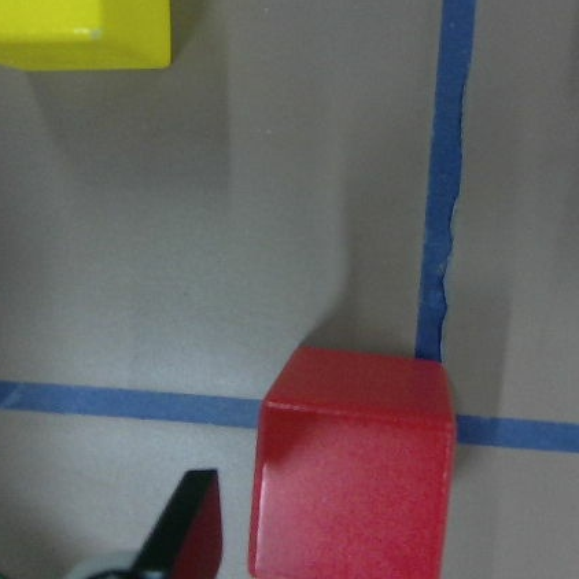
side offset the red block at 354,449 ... Left by 1.4 cm.
